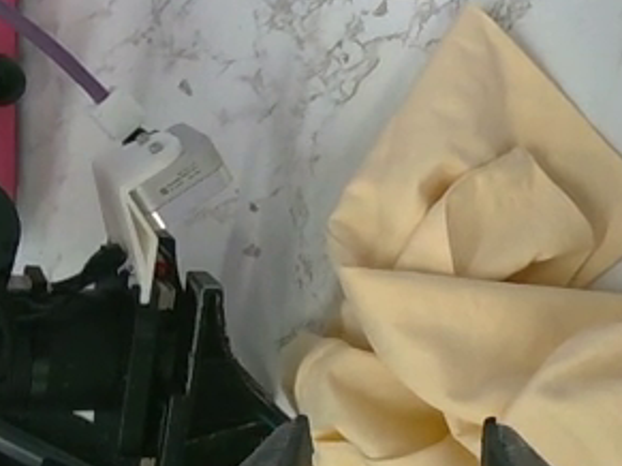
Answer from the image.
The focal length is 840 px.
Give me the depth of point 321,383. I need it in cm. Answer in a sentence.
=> Along the camera's viewing axis, point 321,383 is 40.1 centimeters out.
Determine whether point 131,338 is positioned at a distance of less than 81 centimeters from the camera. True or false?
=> True.
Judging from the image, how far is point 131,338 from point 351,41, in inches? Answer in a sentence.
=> In the real scene, point 131,338 and point 351,41 are separated by 7.9 inches, point to point.
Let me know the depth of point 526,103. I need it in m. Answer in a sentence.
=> Measured from the camera, point 526,103 is 0.415 meters away.
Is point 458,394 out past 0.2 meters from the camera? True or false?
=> True.
